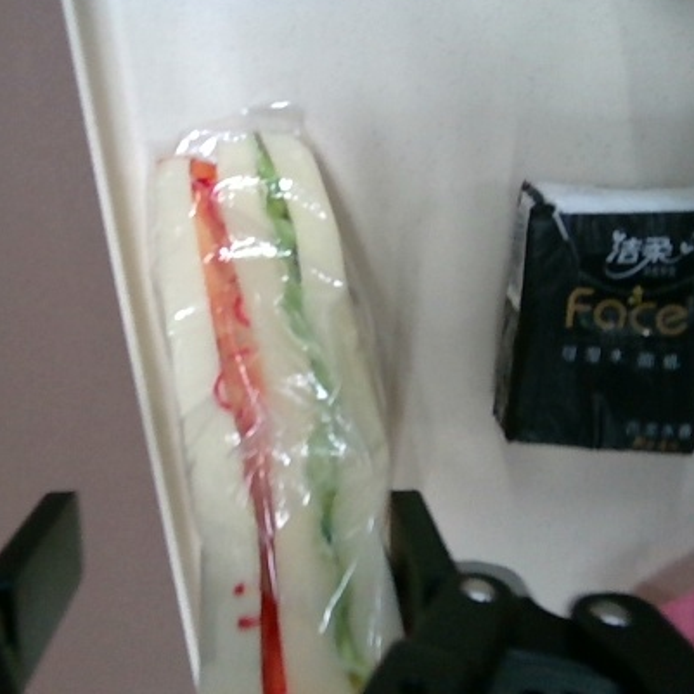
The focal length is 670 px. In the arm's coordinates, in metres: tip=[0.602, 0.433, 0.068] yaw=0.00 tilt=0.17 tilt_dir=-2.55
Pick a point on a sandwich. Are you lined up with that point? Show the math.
Sandwich: at (269, 417)
Spot straight below the gripper: (239, 508)
Error right in the image ≈ 0.008 m
Error up in the image ≈ 0.024 m
Image right, in the arm's axes = (cos(yaw), sin(yaw)) = (cos(0.00), sin(0.00)) = (1.000, 0.000)
Image up, in the arm's axes = (-sin(yaw), cos(yaw)) = (0.000, 1.000)
Move = error right * image right + error up * image up = 0.008 * (1.000, 0.000) + 0.024 * (0.000, 1.000) = (0.008, 0.024) m
New position = tip + move = (0.602, 0.433) + (0.008, 0.024) = (0.610, 0.457) m
Distance to move = sqrt(0.008^2 + 0.024^2) = 0.025 m
Lined up (within 0.02 m)? 0.025 >= 0.02, so no
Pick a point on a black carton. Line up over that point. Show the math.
Black carton: at (615, 317)
Spot straight below the gripper: (239, 508)
Error right in the image ≈ 0.093 m
Error up in the image ≈ 0.036 m
Image right, in the arm's axes = (cos(yaw), sin(yaw)) = (cos(0.00), sin(0.00)) = (1.000, 0.000)
Image up, in the arm's axes = (-sin(yaw), cos(yaw)) = (0.000, 1.000)
Move = error right * image right + error up * image up = 0.093 * (1.000, 0.000) + 0.036 * (0.000, 1.000) = (0.093, 0.036) m
New position = tip + move = (0.602, 0.433) + (0.093, 0.036) = (0.695, 0.469) m
Distance to move = sqrt(0.093^2 + 0.036^2) = 0.100 m
Lined up already (within 0.02 m)? 0.100 >= 0.02, so no
